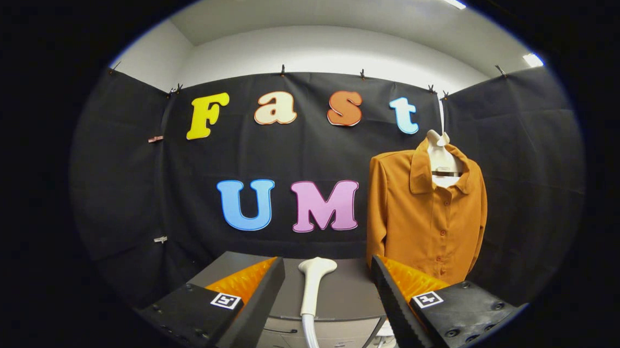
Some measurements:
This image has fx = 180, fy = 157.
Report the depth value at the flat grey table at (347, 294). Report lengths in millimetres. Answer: 363 mm.
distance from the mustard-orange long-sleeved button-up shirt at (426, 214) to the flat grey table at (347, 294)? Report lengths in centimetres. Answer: 32.9 cm.
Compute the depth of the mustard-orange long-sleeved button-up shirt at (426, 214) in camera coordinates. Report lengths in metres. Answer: 0.390 m.
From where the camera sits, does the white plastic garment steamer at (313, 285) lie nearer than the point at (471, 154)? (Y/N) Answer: Y.
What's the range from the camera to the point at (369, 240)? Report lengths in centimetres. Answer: 42.5 cm.
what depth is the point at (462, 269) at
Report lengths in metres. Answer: 0.348 m.
